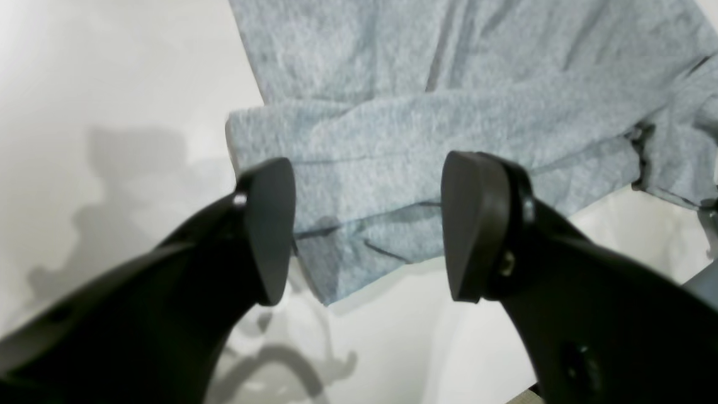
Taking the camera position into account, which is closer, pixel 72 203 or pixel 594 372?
pixel 594 372

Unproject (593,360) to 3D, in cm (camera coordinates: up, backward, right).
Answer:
(-2.8, -5.8, 4.2)

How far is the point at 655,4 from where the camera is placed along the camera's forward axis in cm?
39.5

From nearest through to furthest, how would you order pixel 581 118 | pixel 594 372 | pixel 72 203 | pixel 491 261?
pixel 594 372 < pixel 491 261 < pixel 72 203 < pixel 581 118

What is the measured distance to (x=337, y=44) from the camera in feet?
0.861

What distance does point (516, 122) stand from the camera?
0.299m

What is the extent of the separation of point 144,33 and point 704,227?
61.1 cm

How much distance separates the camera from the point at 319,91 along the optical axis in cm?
25.3

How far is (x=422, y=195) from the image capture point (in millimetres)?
253

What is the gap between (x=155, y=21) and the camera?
0.744 feet

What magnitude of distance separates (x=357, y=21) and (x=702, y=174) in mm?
460

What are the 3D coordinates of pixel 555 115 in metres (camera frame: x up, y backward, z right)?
(0.083, -0.318, 0.189)

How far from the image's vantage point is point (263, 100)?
24.3 cm

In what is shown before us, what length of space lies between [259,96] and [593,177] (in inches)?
12.79

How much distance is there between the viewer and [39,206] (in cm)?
20.1

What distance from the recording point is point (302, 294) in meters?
0.237

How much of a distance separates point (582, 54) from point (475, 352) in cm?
32.0

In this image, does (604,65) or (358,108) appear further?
(604,65)

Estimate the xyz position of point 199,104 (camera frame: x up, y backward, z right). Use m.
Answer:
(0.063, -0.230, -0.104)

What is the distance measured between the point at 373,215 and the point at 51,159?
19.5 cm

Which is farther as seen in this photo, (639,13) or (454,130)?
(639,13)

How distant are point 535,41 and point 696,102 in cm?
25.0

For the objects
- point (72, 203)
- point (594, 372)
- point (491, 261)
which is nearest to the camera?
point (594, 372)
